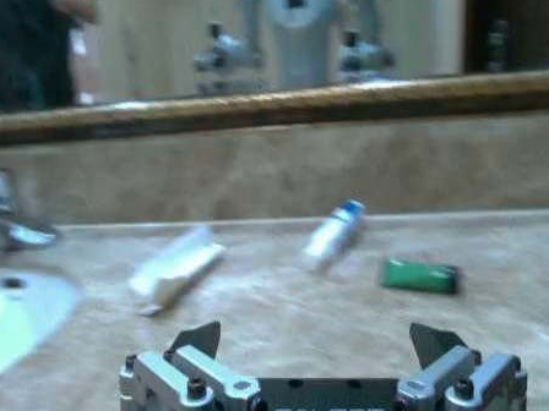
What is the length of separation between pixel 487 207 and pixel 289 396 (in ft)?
2.067

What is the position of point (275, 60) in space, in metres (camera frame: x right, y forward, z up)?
(0.003, 1.322, 0.361)

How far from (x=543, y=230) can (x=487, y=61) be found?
47.25 inches

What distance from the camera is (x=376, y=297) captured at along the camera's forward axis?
49.9 centimetres

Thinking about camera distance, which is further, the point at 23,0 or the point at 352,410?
the point at 23,0

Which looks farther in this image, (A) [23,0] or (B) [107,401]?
(A) [23,0]

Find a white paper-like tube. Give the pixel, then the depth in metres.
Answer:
[179,268], 0.564 metres

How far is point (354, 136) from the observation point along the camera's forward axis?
26.74 inches

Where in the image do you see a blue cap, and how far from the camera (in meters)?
(353, 207), 0.631 meters

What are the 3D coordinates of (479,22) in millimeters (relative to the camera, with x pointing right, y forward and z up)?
(835, 1576, 559)

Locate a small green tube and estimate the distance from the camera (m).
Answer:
[420,275], 0.496 m

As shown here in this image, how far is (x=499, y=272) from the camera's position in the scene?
51.2cm

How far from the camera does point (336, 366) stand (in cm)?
41.0

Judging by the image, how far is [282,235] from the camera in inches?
26.61

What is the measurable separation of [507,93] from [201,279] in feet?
1.712

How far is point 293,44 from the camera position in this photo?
141.5 cm

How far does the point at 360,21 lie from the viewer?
143.9 cm

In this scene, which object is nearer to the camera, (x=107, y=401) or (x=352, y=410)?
(x=352, y=410)

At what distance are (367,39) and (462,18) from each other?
0.469 m

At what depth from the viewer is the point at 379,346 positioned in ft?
1.395
